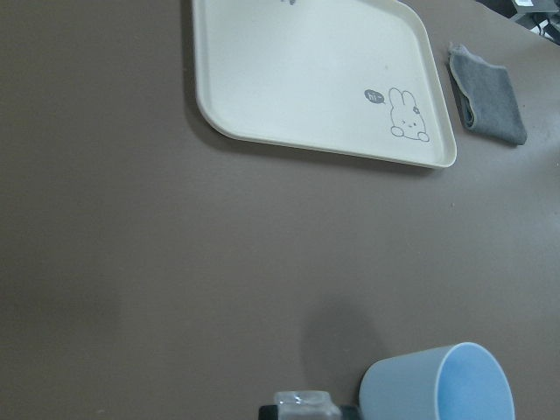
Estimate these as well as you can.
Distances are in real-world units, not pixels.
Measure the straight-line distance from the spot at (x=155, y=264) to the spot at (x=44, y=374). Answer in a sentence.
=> The distance of the spot at (x=155, y=264) from the spot at (x=44, y=374) is about 8.2 cm.
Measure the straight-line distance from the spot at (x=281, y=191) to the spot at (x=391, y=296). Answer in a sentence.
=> The distance of the spot at (x=281, y=191) from the spot at (x=391, y=296) is about 13.1 cm.
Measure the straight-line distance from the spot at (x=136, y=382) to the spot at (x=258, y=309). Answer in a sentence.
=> The distance of the spot at (x=136, y=382) from the spot at (x=258, y=309) is about 9.0 cm.
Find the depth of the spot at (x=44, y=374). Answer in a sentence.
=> The camera sees the spot at (x=44, y=374) at a depth of 21.0 cm.
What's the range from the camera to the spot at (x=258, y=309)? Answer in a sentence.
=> The camera sees the spot at (x=258, y=309) at a depth of 28.2 cm.
